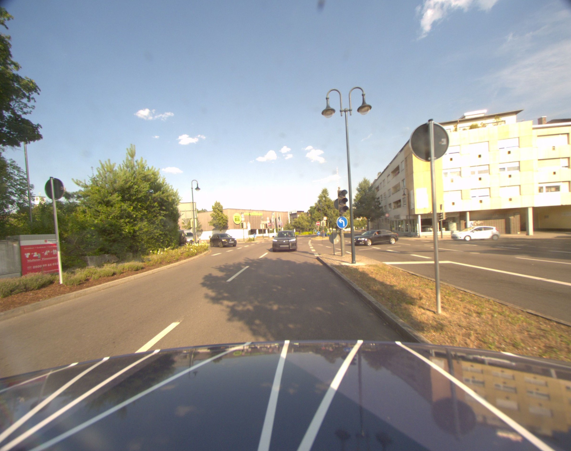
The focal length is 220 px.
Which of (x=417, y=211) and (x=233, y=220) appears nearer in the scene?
(x=417, y=211)

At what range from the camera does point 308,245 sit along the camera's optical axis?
74.5 feet

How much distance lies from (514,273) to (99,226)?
1771 centimetres

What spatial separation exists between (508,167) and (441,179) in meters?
9.39

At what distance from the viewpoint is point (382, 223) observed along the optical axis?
5119 centimetres

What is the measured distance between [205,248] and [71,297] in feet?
39.8

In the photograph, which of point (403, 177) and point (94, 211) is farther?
point (403, 177)

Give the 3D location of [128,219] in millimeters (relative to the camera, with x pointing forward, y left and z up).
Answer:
(13177, 9520, 353)

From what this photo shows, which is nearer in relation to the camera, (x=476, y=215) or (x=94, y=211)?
(x=94, y=211)

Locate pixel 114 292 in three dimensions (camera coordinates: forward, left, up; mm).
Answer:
(6471, 5145, -2012)

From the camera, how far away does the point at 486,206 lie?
26.0m

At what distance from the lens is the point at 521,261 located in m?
9.18

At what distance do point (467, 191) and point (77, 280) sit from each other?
35360 mm

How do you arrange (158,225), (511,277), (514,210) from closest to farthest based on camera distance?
(511,277)
(158,225)
(514,210)

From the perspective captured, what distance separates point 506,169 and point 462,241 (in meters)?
13.1

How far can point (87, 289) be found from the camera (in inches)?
243

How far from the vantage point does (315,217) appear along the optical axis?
53.0 meters

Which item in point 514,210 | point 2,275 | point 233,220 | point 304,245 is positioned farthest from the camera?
point 233,220

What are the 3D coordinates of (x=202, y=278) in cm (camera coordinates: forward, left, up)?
(804, 309, -199)

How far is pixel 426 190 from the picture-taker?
27515mm

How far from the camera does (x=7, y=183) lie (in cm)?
998

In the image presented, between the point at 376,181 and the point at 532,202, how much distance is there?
32744 millimetres

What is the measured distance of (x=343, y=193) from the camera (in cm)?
1022
